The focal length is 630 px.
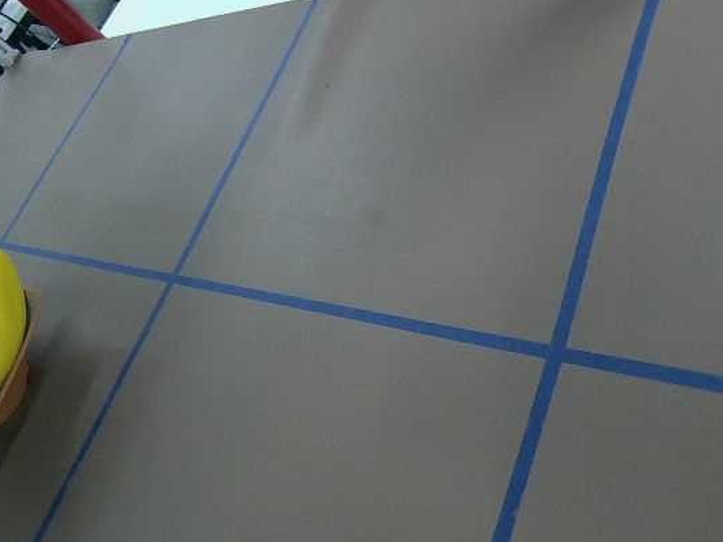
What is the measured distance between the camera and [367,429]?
1.481 feet

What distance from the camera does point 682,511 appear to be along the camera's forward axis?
1.107 feet

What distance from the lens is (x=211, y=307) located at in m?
0.597

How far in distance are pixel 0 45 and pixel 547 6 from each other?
1087 millimetres

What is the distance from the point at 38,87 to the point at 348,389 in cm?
94.5

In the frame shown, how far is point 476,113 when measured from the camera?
21.60 inches

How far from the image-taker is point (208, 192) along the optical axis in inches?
27.18

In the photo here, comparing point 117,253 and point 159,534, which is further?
point 117,253

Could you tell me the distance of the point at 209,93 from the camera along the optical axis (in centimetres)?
79.3

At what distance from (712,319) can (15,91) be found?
3.987 feet

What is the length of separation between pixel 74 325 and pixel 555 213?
1.735 ft

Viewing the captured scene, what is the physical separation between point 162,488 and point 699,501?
0.393m

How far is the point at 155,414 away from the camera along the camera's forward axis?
22.18 inches

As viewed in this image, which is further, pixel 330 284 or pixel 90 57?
pixel 90 57

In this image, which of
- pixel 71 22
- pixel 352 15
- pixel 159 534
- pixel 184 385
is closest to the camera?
pixel 159 534

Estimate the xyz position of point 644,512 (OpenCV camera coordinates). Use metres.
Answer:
(0.153, 0.131, 0.345)

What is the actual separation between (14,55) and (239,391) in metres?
1.049

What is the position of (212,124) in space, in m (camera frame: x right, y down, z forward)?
(-0.180, -0.178, 0.752)

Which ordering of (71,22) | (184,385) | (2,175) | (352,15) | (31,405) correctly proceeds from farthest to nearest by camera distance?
(71,22), (2,175), (352,15), (31,405), (184,385)

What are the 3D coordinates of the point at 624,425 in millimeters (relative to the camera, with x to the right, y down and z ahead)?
(153, 90, 372)

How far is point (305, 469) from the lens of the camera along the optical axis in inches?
18.13

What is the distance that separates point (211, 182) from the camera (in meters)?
0.696

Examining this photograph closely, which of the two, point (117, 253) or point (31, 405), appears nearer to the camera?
point (31, 405)
